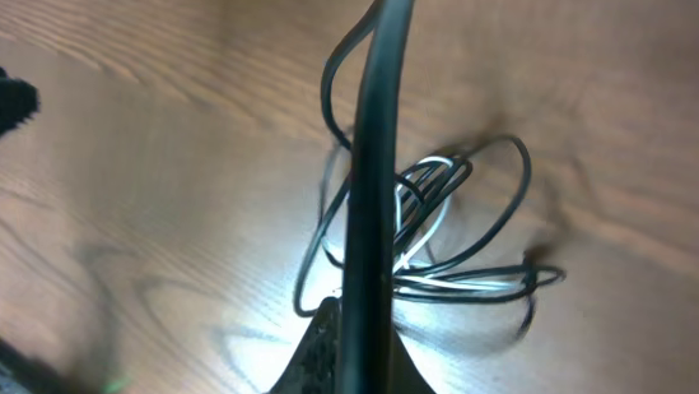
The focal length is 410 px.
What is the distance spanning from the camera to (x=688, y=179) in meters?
0.297

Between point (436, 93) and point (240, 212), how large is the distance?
0.220 meters

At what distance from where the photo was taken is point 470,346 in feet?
1.149

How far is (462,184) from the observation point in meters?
0.345

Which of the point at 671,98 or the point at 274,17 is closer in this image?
the point at 671,98

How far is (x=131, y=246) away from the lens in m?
0.461

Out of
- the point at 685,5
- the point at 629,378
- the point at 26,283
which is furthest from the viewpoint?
the point at 26,283

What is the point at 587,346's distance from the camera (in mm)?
323

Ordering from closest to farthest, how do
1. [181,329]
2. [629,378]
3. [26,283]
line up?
[629,378] → [181,329] → [26,283]

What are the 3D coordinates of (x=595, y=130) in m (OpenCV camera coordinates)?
(0.186, -0.050, 0.314)

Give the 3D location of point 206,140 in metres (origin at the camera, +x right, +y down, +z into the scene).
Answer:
(-0.148, -0.058, 0.423)

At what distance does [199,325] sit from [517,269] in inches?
12.59

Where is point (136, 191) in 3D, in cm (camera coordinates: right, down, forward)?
(-23.9, -0.6, 45.5)

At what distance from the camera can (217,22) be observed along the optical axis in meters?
0.413

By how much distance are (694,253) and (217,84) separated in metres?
0.427

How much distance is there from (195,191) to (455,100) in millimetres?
275

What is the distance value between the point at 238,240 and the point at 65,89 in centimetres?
29.9

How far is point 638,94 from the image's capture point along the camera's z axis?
304 millimetres

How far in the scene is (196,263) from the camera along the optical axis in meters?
0.434

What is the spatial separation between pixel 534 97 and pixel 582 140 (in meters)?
0.049

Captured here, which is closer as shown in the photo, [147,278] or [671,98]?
[671,98]

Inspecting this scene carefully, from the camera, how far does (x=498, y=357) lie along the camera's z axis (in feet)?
1.128

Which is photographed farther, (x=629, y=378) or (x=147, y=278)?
(x=147, y=278)
